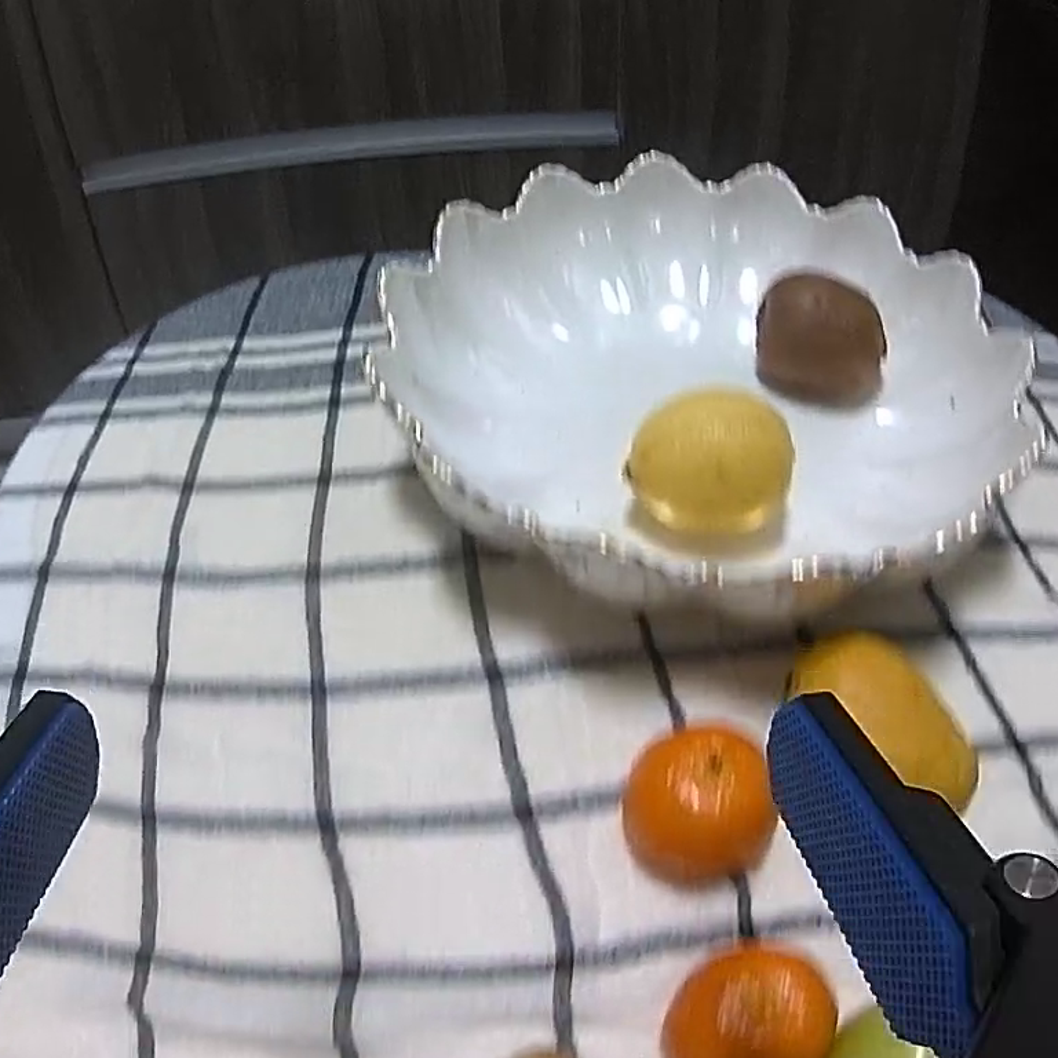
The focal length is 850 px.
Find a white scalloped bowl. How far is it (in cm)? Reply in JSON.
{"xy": [553, 318], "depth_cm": 40.9}
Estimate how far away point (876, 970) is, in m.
0.070
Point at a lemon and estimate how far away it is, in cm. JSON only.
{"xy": [714, 455], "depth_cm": 28.2}
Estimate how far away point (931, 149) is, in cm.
78.1
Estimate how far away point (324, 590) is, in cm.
31.9
